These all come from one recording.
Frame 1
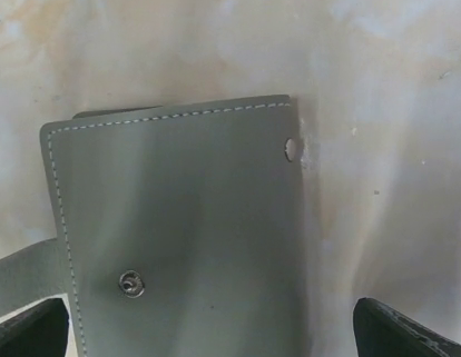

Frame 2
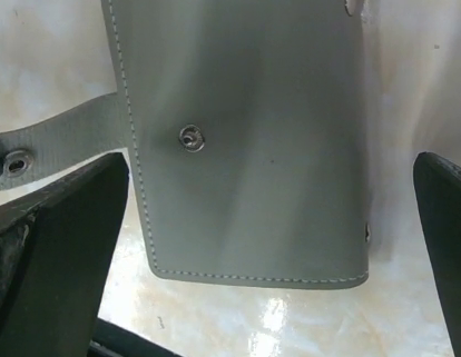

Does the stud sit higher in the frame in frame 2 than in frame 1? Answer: Yes.
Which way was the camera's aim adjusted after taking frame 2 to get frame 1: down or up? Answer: Up.
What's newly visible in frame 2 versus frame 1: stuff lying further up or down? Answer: Down.
